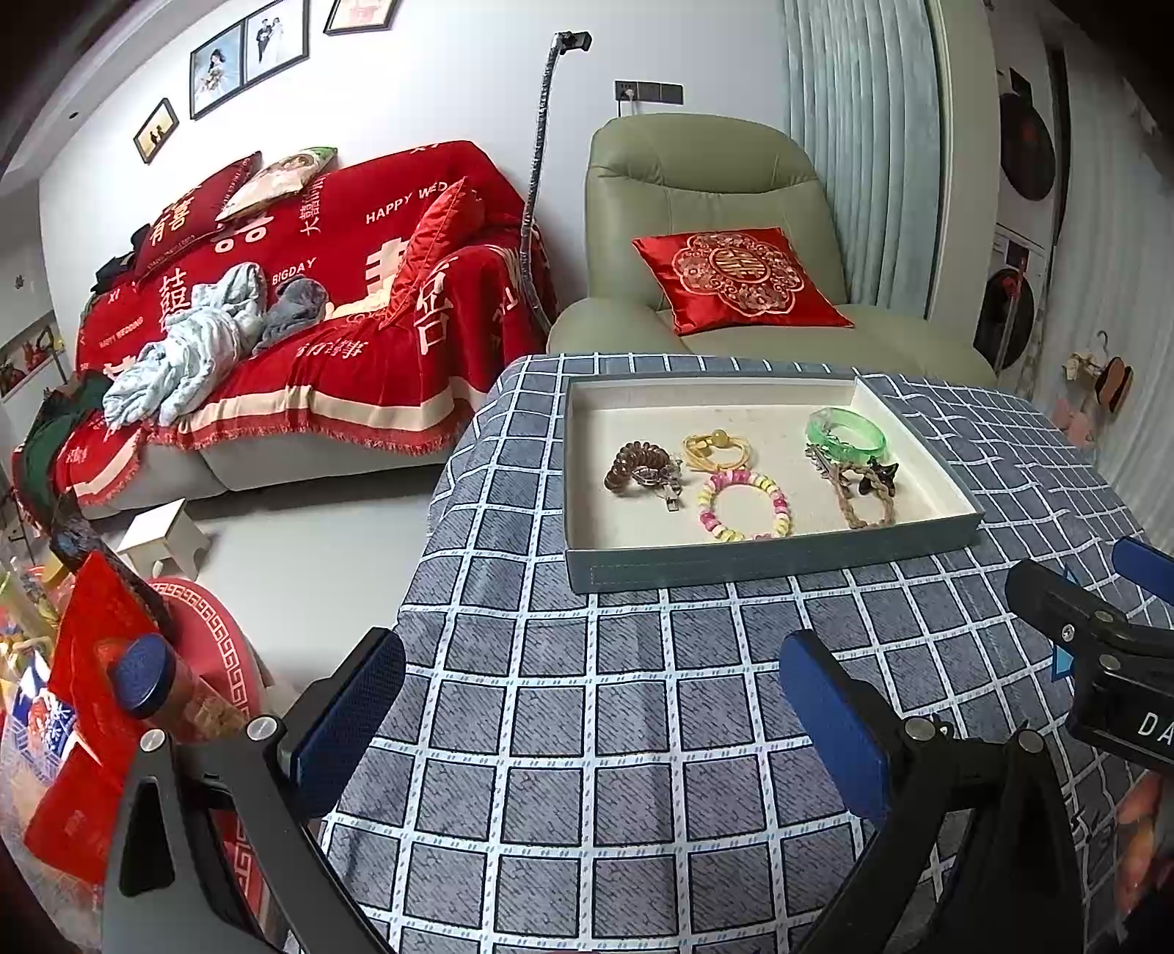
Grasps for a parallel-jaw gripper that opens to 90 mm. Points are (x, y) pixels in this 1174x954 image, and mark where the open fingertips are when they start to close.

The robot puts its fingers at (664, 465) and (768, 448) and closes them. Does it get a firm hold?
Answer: No

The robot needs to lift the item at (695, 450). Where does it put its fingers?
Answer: [[668, 451], [761, 466]]

